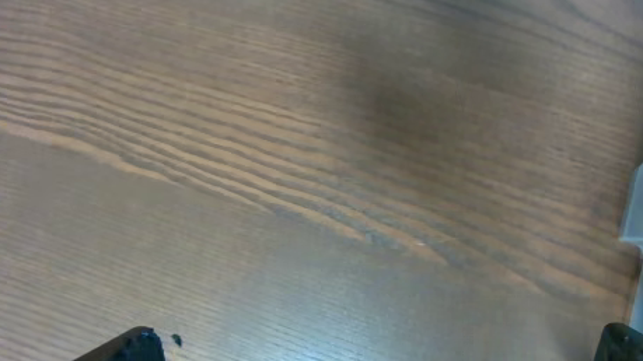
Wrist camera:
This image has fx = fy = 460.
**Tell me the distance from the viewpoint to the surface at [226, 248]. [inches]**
13.9 inches

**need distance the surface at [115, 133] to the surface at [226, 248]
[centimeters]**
13.2 centimeters

